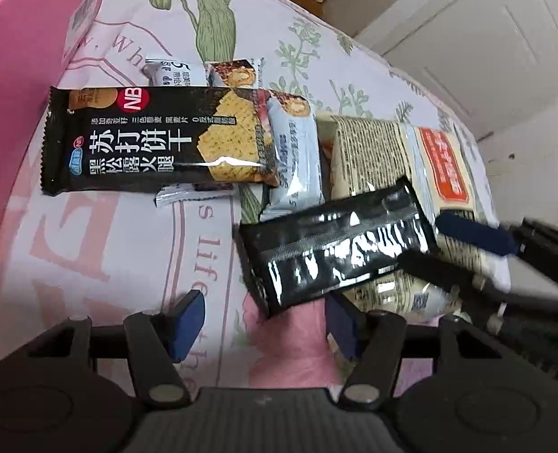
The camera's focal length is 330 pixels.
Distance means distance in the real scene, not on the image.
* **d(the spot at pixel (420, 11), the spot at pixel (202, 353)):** 132.9 centimetres.
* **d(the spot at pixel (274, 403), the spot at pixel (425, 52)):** 146.1 centimetres.
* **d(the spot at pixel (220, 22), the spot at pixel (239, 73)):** 9.7 centimetres.
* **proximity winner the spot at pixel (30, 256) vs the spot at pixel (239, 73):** The spot at pixel (30, 256).
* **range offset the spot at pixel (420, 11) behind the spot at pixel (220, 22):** 72.6 centimetres.
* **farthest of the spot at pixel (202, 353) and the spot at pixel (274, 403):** The spot at pixel (202, 353).
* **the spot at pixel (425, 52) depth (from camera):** 115.2 centimetres.
